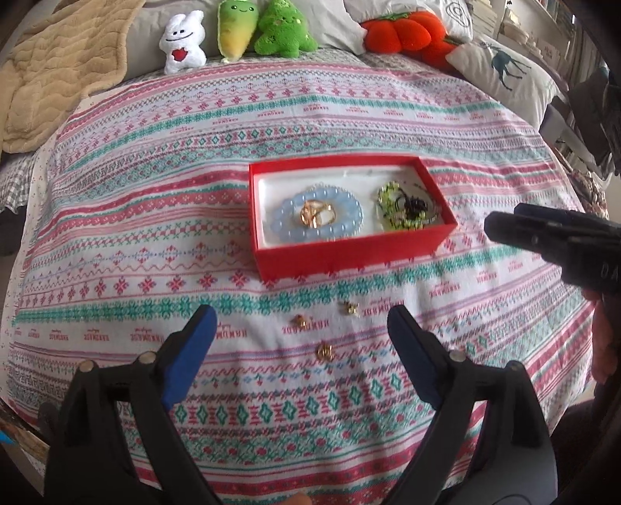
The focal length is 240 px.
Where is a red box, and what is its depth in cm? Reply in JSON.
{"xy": [349, 255], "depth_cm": 19.6}
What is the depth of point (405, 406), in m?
0.148
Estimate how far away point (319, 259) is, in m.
0.193
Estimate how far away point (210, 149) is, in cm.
27.3
